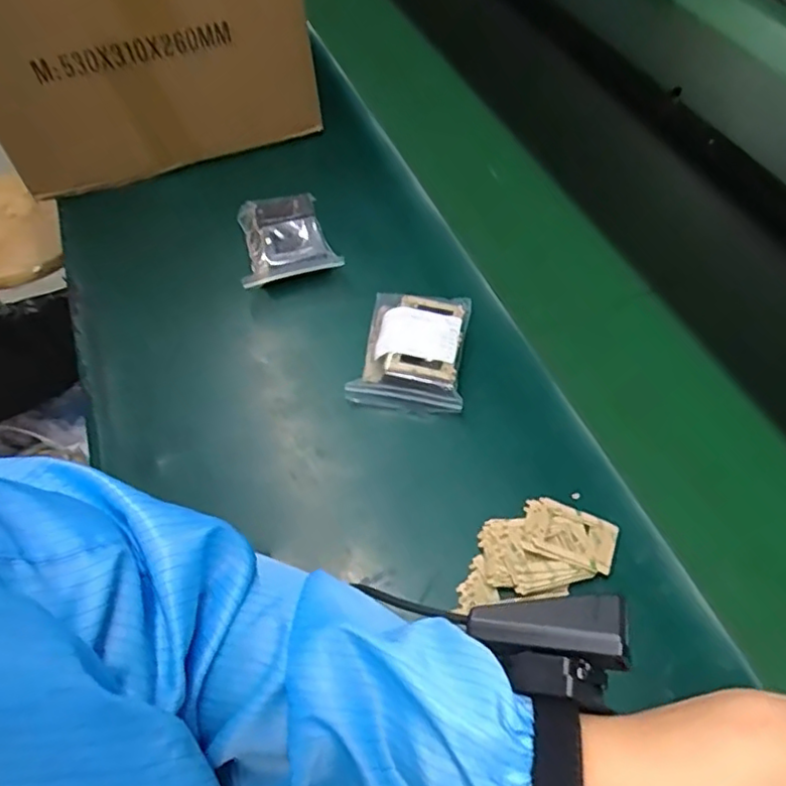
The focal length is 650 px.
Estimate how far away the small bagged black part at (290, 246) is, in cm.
60.7
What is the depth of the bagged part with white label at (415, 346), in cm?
52.6
